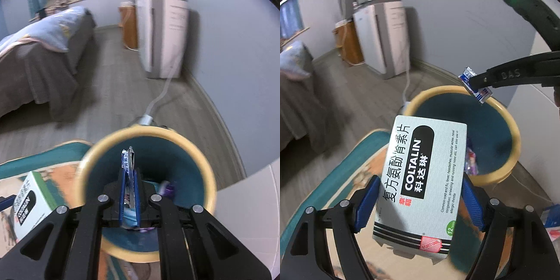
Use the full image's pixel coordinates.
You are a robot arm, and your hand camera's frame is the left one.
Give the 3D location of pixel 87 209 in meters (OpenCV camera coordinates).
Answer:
(-0.029, 0.039, 0.063)

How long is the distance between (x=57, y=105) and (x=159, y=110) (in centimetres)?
54.4

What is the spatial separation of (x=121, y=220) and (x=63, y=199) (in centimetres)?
21.8

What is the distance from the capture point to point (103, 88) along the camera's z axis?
0.77 meters

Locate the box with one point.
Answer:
(30, 200)

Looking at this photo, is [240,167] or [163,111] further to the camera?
[163,111]

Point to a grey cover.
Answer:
[13, 71]

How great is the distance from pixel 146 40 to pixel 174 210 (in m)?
0.81

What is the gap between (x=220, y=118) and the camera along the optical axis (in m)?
0.55

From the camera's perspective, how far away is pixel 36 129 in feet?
1.98

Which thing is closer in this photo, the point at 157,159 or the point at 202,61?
the point at 157,159

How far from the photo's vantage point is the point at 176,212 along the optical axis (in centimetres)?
6.6

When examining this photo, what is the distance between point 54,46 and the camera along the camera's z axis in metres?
0.41

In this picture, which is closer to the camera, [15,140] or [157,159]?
[157,159]

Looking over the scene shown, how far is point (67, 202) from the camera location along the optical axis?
21.2 centimetres

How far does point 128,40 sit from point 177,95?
0.90m

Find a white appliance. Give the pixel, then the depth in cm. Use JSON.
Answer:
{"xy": [161, 36], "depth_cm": 56.8}

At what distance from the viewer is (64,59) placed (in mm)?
567

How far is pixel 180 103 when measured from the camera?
69.1 centimetres

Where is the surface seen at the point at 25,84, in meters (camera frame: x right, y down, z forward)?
(-0.550, -0.282, 0.424)
